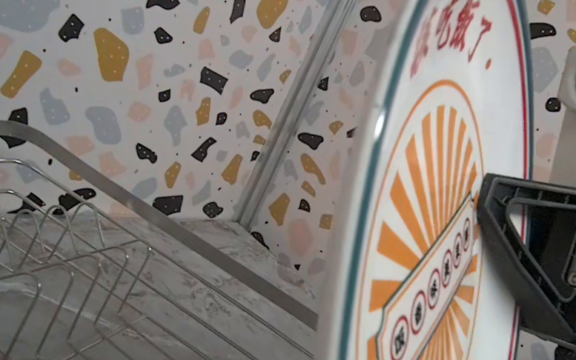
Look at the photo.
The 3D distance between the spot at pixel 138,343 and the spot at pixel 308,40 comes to 55.7 centimetres.
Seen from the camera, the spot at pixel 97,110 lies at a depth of 65.4 centimetres.
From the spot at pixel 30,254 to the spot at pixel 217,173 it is 35.9 centimetres.
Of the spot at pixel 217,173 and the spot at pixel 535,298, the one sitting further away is the spot at pixel 217,173.
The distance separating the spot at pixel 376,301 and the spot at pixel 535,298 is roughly 12.2 centimetres.
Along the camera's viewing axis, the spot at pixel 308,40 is 86.7 centimetres out.
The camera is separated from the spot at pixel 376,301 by 11.0 centimetres.
